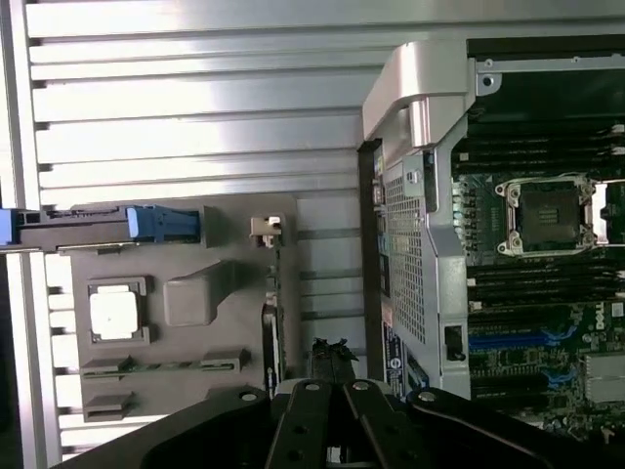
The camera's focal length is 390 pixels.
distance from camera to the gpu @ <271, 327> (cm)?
Around 29.9 centimeters.
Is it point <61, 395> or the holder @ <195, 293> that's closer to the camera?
The holder @ <195, 293> is nearer.
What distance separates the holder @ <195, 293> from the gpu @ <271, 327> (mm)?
My estimate is 85 millimeters.
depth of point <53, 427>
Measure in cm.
The depth is 37.7 centimeters.
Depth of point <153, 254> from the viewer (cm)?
Roughly 36.8 centimeters from the viewpoint.
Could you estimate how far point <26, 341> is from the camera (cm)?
The depth is 37.2 centimeters.
